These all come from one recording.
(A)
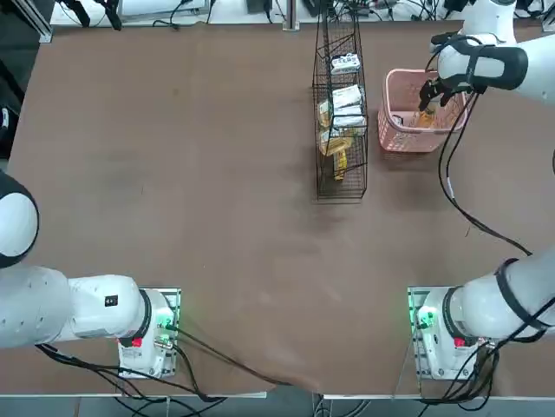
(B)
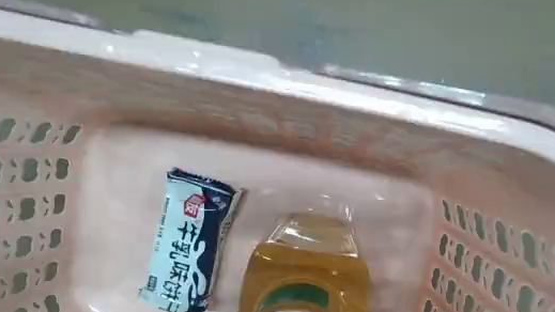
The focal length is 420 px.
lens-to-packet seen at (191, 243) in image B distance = 25.7 cm
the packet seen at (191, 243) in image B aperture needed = 4.0 cm
